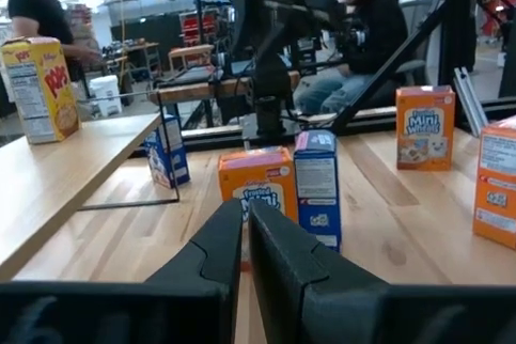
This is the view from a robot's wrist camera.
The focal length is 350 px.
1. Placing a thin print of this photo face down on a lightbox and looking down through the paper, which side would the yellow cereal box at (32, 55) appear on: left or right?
right
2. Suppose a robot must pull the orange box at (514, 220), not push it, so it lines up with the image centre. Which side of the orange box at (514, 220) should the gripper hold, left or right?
left
